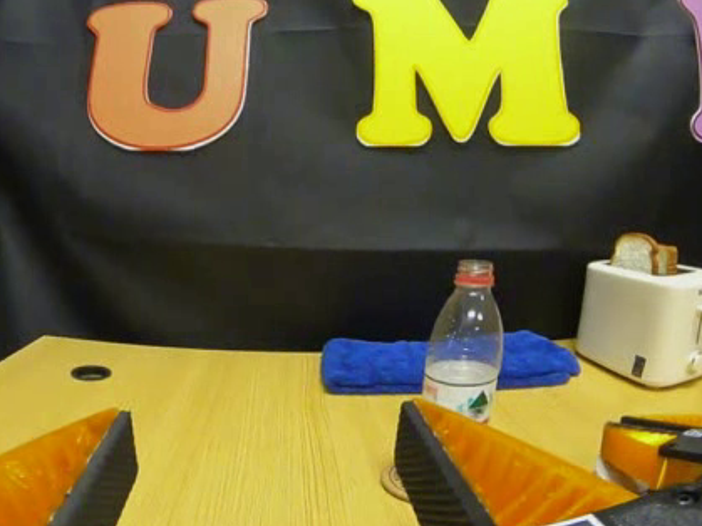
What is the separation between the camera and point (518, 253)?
2.432 ft

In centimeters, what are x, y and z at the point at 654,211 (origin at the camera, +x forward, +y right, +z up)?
(73.0, 47.7, 7.0)

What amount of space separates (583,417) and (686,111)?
542 mm

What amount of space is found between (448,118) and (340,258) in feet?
0.884

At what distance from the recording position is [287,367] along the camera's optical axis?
2.238 ft

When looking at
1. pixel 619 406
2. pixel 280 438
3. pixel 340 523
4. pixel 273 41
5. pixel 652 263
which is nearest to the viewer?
pixel 340 523

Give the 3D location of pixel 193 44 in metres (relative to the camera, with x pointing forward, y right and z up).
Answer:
(0.696, -0.228, 0.365)

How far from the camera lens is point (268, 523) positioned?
0.341 meters

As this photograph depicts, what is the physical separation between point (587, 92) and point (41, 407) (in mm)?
851

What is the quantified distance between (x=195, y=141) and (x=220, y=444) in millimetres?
469

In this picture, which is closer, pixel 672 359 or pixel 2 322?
pixel 672 359

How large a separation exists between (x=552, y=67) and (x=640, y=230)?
0.311 m

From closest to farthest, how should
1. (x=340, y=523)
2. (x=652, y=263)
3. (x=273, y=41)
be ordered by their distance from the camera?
(x=340, y=523) < (x=652, y=263) < (x=273, y=41)

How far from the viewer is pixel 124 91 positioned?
68.5 centimetres

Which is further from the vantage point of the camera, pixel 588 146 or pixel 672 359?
pixel 588 146

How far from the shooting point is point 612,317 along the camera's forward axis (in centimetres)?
65.2

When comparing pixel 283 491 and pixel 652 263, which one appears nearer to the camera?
pixel 283 491

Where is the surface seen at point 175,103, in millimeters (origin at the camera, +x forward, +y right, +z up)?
(696, -250, 258)

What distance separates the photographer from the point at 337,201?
718 mm

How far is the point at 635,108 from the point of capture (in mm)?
696

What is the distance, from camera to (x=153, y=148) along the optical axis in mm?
694

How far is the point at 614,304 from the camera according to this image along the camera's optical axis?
65.0 centimetres

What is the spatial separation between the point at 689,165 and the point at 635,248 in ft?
0.702
